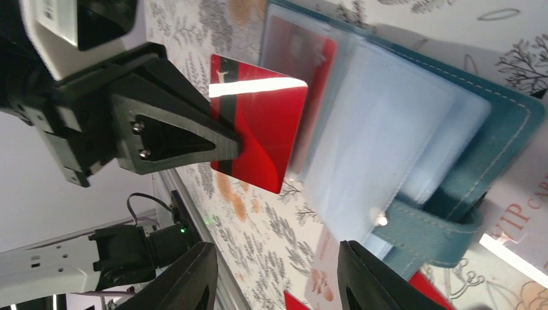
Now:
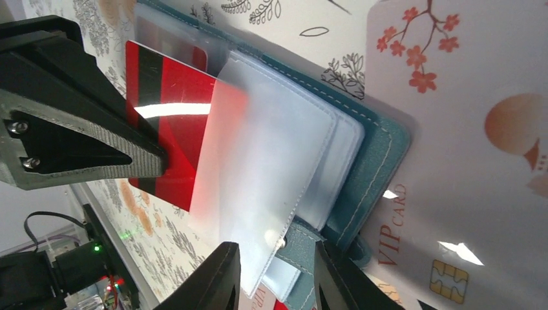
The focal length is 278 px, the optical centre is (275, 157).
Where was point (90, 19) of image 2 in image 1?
[215, 22]
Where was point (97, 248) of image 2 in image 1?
[182, 230]
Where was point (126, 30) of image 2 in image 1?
[255, 28]
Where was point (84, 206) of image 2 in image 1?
[172, 192]
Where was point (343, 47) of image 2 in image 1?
[539, 27]
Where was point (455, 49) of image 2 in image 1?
out of view
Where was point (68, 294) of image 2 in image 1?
[158, 267]
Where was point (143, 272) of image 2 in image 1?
[225, 256]
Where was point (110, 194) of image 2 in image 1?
[203, 181]
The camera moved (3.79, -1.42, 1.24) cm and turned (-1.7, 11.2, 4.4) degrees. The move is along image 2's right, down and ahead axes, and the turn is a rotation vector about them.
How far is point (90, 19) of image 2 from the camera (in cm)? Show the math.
Match in image 1: (215, 22)
Lens distortion: small
With the camera's turn undone = (215, 22) rotated by (1.7, -11.2, -4.4) degrees = (142, 9)
Shift in x = 142 − 90 = 52 px
Pixels from centre = 142 − 275 = -133 px
Depth = (focal length × move right − pixels from centre × move ahead) / shift = (278 × 3.79 − (-133) × 1.24) / 52 = (1053.62 − (-164.92)) / 52 = 1218.54 / 52 = 23.4 cm
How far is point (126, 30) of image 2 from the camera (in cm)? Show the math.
Match in image 1: (255, 28)
Lens distortion: small
With the camera's turn undone = (255, 28) rotated by (1.7, -11.2, -4.4) degrees = (187, 17)
Shift in x = 187 − 126 = 61 px
Pixels from centre = 187 − 275 = -88 px
Depth = (focal length × move right − pixels from centre × move ahead) / shift = (278 × 3.79 − (-88) × 1.24) / 61 = (1053.62 − (-109.12)) / 61 = 1162.74 / 61 = 19.1 cm
